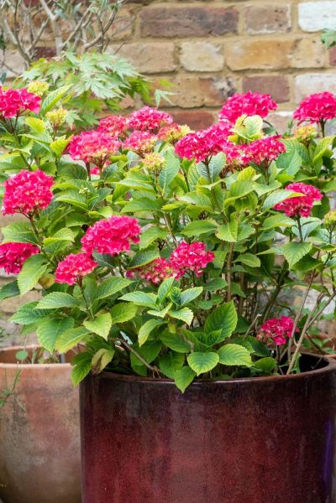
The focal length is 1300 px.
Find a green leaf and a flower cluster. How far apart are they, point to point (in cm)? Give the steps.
Green leaf: at (58, 301), depth ≈ 203.4 cm
Flower cluster: at (247, 106), depth ≈ 231.1 cm
Offset across the image ≈ 45.9 cm
Depth offset = 231.1 - 203.4 = 27.7 cm
Distance = √(offset across the image² + depth offset²) = √(45.9² + 27.7²) = 53.6 cm
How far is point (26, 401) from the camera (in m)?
2.697
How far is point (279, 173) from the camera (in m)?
2.197
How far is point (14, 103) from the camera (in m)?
2.137
